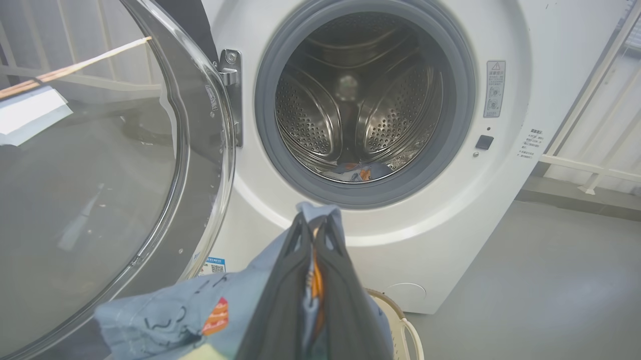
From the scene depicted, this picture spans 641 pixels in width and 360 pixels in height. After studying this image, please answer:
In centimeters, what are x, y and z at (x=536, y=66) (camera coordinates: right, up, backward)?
(28.2, 14.3, -30.6)

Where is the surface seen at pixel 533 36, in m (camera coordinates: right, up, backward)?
(0.266, 0.173, -0.289)

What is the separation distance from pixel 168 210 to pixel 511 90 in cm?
46.8

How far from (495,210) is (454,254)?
113mm

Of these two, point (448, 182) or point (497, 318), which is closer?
point (448, 182)

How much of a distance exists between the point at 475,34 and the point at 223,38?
322 mm

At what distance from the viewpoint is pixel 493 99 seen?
0.344 m

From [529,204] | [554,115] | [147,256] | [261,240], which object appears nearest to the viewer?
[147,256]

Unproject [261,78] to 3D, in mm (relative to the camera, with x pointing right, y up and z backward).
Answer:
(-79, 133, -337)

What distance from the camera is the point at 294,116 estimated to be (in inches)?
25.65

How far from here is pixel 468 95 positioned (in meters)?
0.341

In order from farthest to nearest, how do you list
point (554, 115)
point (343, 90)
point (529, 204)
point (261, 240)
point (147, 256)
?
point (529, 204) → point (343, 90) → point (261, 240) → point (554, 115) → point (147, 256)

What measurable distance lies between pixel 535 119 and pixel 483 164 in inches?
3.69

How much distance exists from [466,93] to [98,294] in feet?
1.582

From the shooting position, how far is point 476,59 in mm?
319

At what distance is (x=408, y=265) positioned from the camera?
0.486 metres

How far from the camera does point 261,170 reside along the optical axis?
1.346 ft

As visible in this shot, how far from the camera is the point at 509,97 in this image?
340 mm

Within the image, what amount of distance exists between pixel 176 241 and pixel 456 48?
0.409 metres

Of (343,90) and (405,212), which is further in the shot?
(343,90)

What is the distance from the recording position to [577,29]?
28.1 centimetres

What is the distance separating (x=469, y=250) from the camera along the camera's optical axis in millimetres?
463

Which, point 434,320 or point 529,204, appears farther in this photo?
point 529,204
